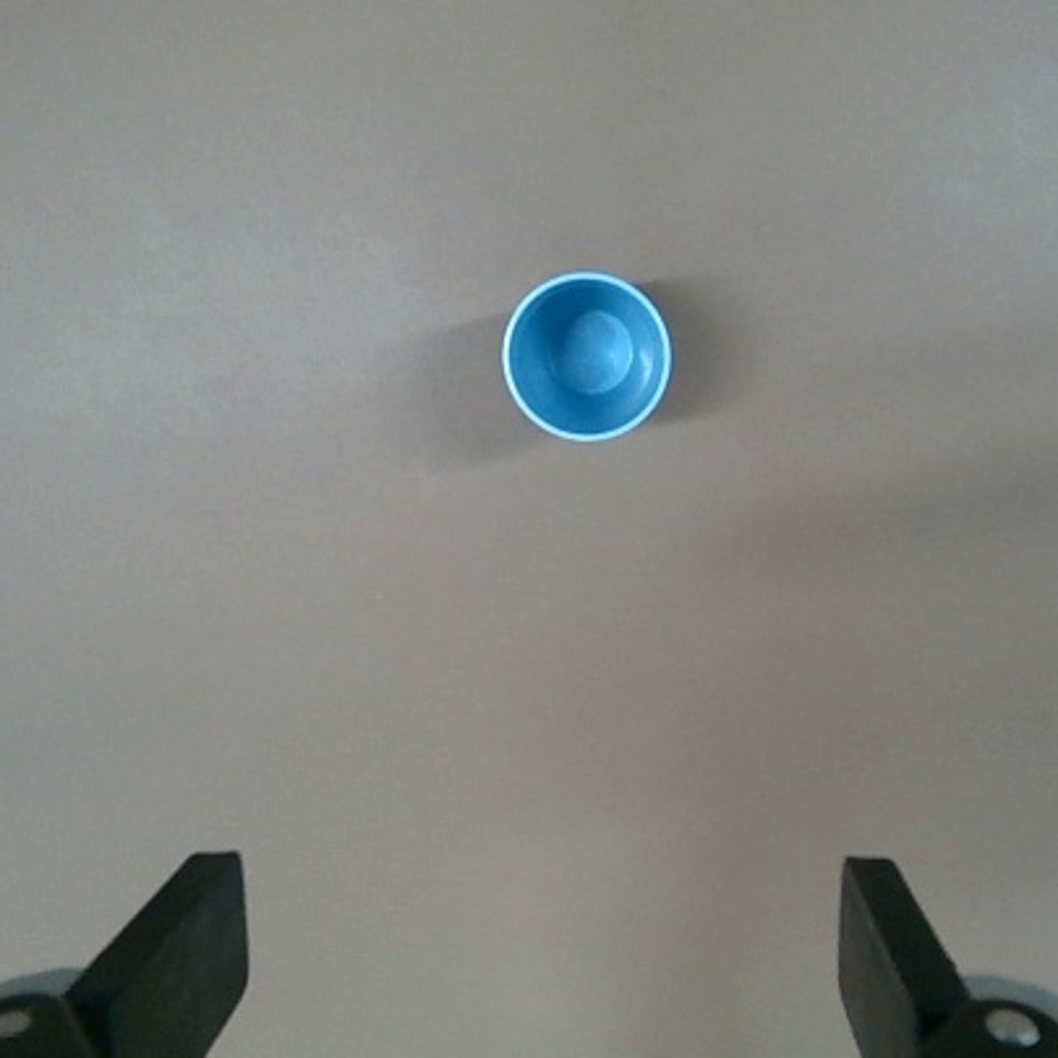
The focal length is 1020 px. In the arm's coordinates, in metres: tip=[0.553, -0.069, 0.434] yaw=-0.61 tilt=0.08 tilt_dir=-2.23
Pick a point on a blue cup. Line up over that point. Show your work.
Blue cup: pixel (589, 353)
Going straight down, the gripper lands at: (591, 521)
Error right in the image ≈ 0.001 m
Error up in the image ≈ 0.096 m
Image right, in the arm's axes = (cos(yaw), sin(yaw)) = (cos(-0.61), sin(-0.61)) = (0.820, -0.573)
Image up, in the arm's axes = (-sin(yaw), cos(yaw)) = (0.573, 0.820)
Move = error right × image right + error up × image up = 0.001 × (0.820, -0.573) + 0.096 × (0.573, 0.820) = (0.056, 0.078) m
Target = tip + move = (0.553, -0.069) + (0.056, 0.078) = (0.609, 0.009) m
Length of the move = √(0.056² + 0.078²) = 0.096 m
Already lined up (within 0.02 m)? 0.096 ≥ 0.02, so no
